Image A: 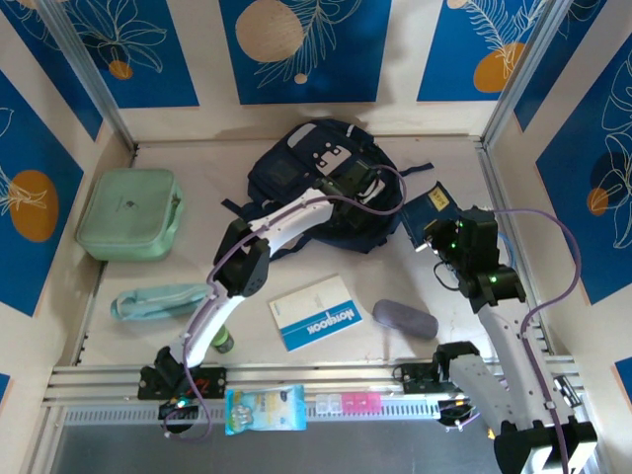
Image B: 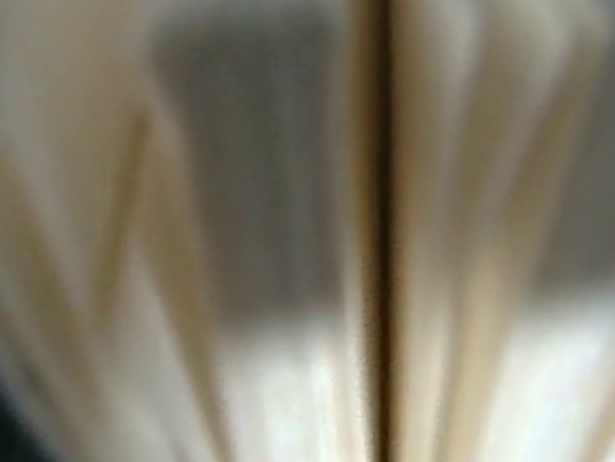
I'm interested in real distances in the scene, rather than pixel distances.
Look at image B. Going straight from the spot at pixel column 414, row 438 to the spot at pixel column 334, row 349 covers 0.8 cm.
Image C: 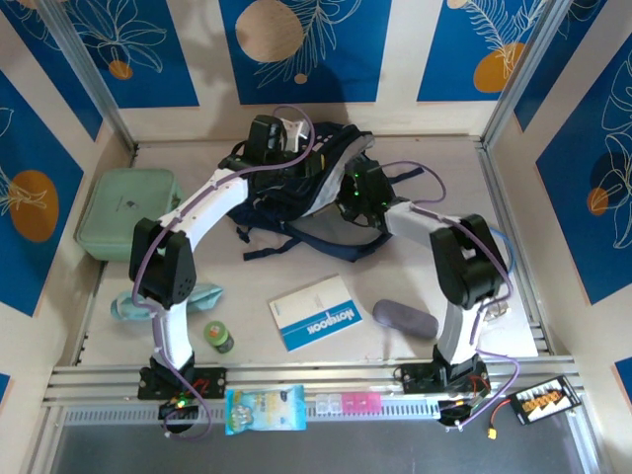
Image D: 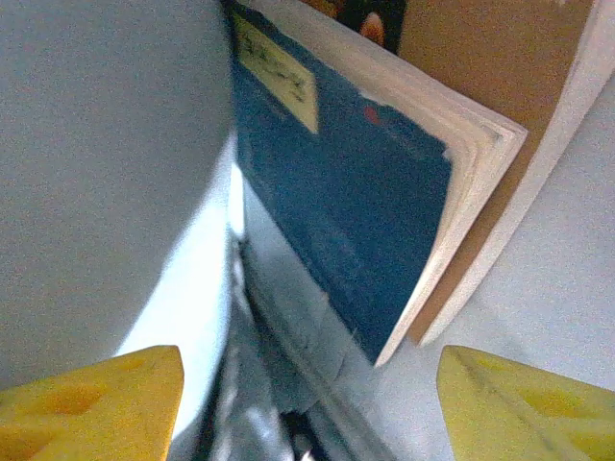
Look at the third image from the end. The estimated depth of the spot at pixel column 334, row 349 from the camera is 5.5 cm.
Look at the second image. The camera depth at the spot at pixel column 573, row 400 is 5.4 cm.
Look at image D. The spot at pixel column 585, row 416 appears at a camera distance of 6.5 cm.
